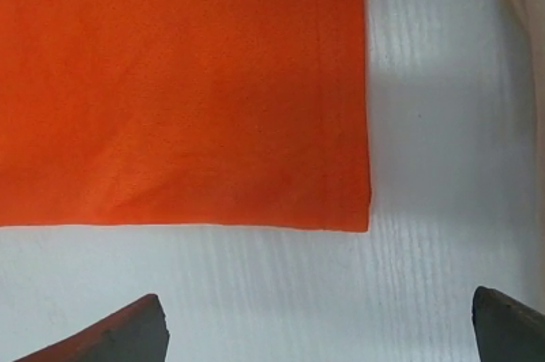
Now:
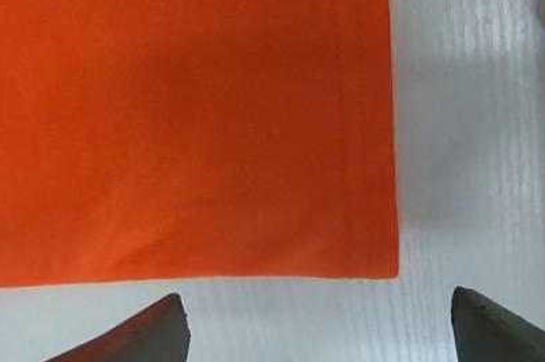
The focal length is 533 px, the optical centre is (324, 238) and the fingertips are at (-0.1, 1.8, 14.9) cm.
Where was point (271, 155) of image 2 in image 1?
[257, 115]
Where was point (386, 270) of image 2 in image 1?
[357, 223]
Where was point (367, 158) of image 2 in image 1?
[342, 122]
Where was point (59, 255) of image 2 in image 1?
[68, 196]
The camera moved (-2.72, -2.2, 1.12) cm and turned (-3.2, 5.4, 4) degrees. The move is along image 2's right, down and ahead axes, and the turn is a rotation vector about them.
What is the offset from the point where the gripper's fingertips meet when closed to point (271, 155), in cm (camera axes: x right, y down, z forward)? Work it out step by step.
Match in image 1: (257, 115)
Lens distortion: small
With the camera's turn undone = (257, 115) rotated by (3.2, -5.4, -4) degrees = (194, 88)
Parallax in x = 194 - 271 = -77 px
Pixels from centre = 194 - 324 = -130 px
Depth = (focal length * move right - pixels from centre * move ahead) / parallax = (533 * (-2.72) - (-130) * 1.12) / (-77) = (-1449.76 - (-145.6)) / (-77) = -1304.16 / (-77) = 16.9 cm
Right of the camera = (x - centre x) * depth / focal length = (271 - 324) * 16.9 / 533 = -1.7 cm
Down from the camera = (y - centre y) * depth / focal length = (155 - 238) * 16.9 / 533 = -2.6 cm
Offset = (right, down, depth) - fingertips = (-1.7, -2.6, 16.9) - (-0.1, 1.8, 14.9) = (-1.6, -4.4, 2.0) cm
Is that point where the fingertips would close? no
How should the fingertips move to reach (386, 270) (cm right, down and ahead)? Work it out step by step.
Match in image 1: (357, 223)
Lens distortion: small
With the camera's turn undone = (357, 223) rotated by (3.2, -5.4, -4) degrees = (305, 193)
Parallax in x = 305 - 386 = -81 px
Pixels from centre = 305 - 324 = -19 px
Depth = (focal length * move right - pixels from centre * move ahead) / parallax = (533 * (-2.72) - (-19) * 1.12) / (-81) = (-1449.76 - (-21.28)) / (-81) = -1428.48 / (-81) = 17.6 cm
Right of the camera = (x - centre x) * depth / focal length = (386 - 324) * 17.6 / 533 = 2.0 cm
Down from the camera = (y - centre y) * depth / focal length = (270 - 238) * 17.6 / 533 = 1.1 cm
Offset = (right, down, depth) - fingertips = (2.0, 1.1, 17.6) - (-0.1, 1.8, 14.9) = (2.1, -0.7, 2.7) cm
Is that point where the fingertips would close? no
